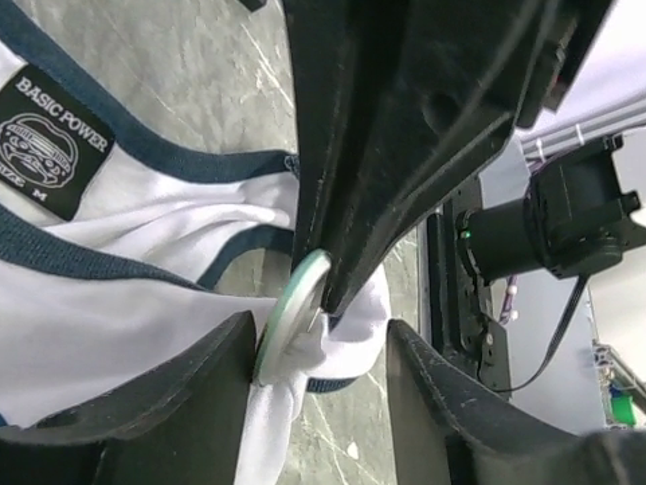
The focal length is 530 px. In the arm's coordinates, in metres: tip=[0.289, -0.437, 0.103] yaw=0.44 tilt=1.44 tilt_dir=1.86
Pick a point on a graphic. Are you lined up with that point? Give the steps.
Graphic: at (39, 152)
Where the gripper would land if it went straight down: (305, 333)
Error right in the picture: about -0.063 m
Error up in the picture: about 0.063 m
Picture right, in the arm's axes = (cos(yaw), sin(yaw)) = (cos(0.44), sin(0.44)) = (0.905, 0.426)
Picture up, in the arm's axes = (-sin(yaw), cos(yaw)) = (-0.426, 0.905)
Move = error right * picture right + error up * picture up = -0.063 * (0.905, 0.426) + 0.063 * (-0.426, 0.905) = (-0.084, 0.030) m
New position = tip + move = (0.289, -0.437) + (-0.084, 0.030) = (0.205, -0.407) m
Distance to move = sqrt((-0.084)^2 + 0.030^2) = 0.089 m
Lined up (within 0.02 m)? 0.089 >= 0.02, so no
